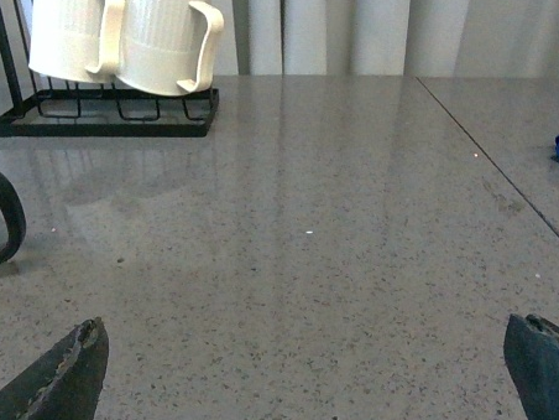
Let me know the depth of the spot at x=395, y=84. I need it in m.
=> Estimated at 0.671 m.
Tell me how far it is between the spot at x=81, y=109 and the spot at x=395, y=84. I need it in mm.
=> It comes to 404 mm.
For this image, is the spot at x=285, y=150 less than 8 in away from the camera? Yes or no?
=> No
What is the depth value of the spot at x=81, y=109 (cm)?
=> Maybe 56.2 cm.
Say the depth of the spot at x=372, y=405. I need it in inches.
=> Around 8.5 in.
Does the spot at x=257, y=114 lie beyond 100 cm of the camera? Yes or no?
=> No
